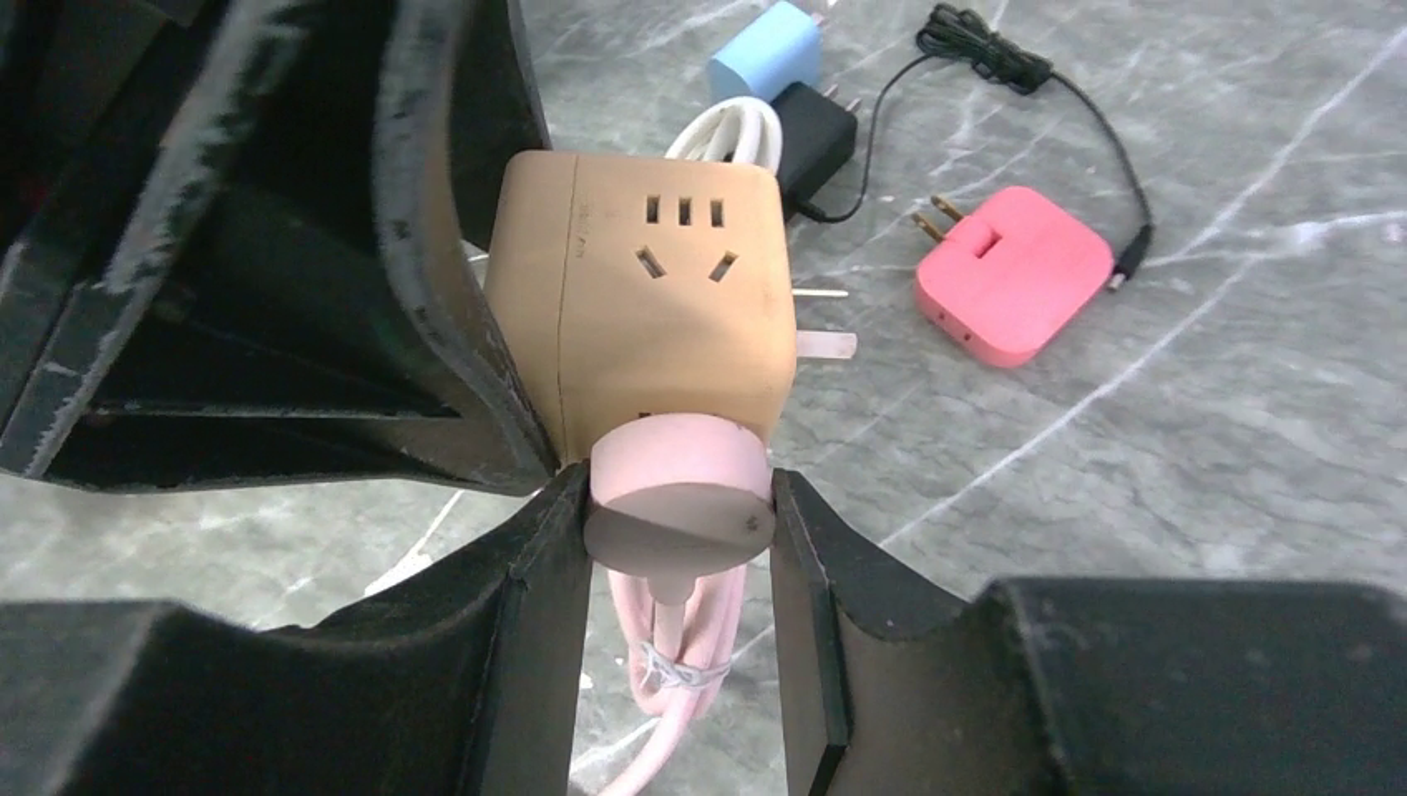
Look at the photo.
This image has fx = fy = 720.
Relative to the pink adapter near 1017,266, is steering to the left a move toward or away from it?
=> away from
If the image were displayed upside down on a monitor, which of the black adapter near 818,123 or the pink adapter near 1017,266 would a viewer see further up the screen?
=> the pink adapter
